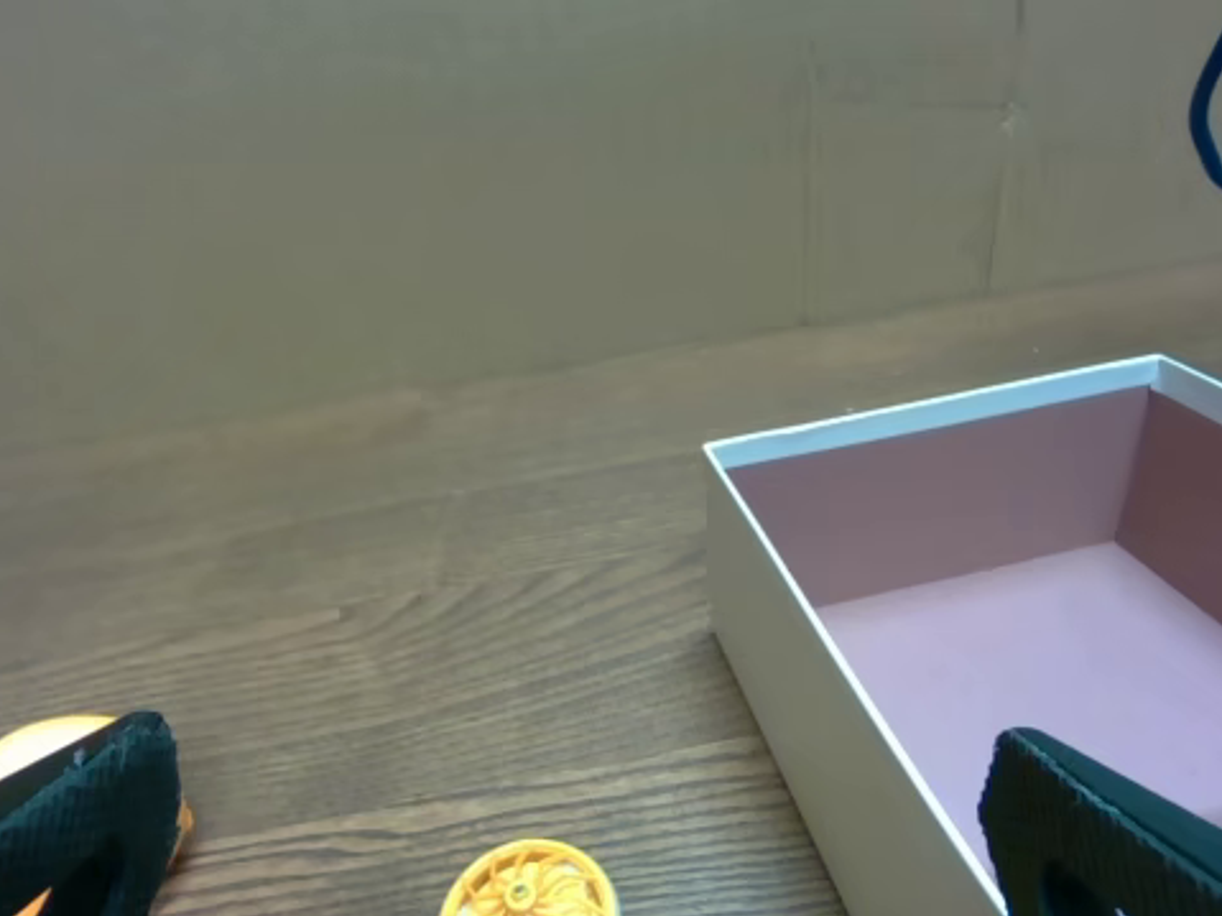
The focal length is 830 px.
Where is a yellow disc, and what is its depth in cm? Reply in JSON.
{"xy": [537, 879], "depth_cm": 23.9}
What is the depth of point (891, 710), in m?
0.302
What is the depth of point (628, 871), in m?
0.263
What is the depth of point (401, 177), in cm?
53.7
